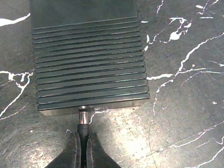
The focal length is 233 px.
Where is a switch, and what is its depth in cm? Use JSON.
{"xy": [88, 63], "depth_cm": 13.6}
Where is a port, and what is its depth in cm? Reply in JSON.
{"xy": [83, 111], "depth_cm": 14.2}
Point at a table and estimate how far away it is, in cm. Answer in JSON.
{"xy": [208, 138], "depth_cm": 15.5}
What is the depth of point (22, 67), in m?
0.164
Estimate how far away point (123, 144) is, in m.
0.157
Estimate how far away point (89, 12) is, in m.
0.140
